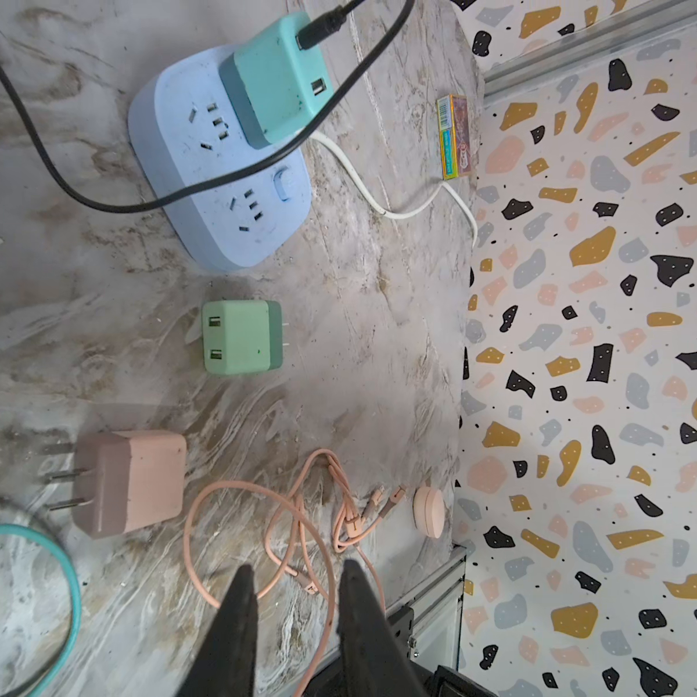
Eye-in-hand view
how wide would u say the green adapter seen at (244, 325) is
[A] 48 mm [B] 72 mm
[A]
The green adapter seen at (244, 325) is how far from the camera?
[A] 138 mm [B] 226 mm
[B]
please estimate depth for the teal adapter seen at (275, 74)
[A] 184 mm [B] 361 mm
[A]
